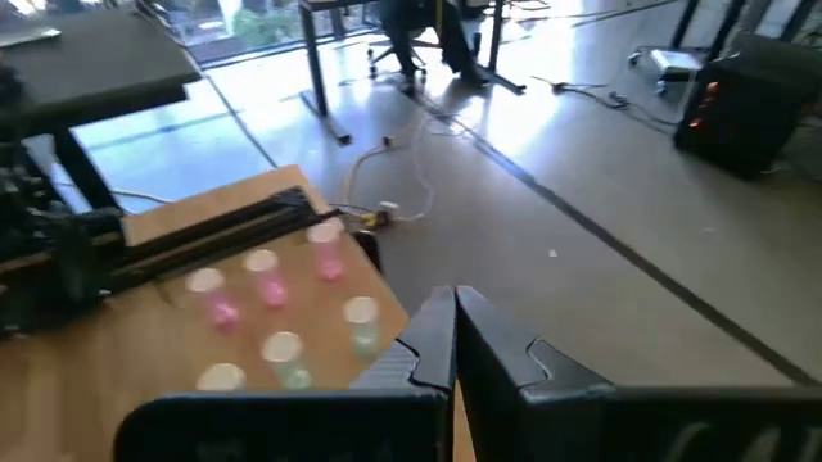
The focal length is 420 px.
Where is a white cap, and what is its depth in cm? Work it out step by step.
Position in the image: (284, 344)
Edges: (262, 347), (302, 347)
Span in the image = 302 − 262 = 40 px
Actual span ≈ 3.0 cm
Depth = focal length × actual span ÷ span in the image = 420 × 3.0 ÷ 40 = 31.5 cm
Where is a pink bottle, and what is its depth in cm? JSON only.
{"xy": [270, 280], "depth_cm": 40.8}
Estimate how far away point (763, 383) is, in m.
1.394
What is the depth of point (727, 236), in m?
1.904
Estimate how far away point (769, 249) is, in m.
1.843
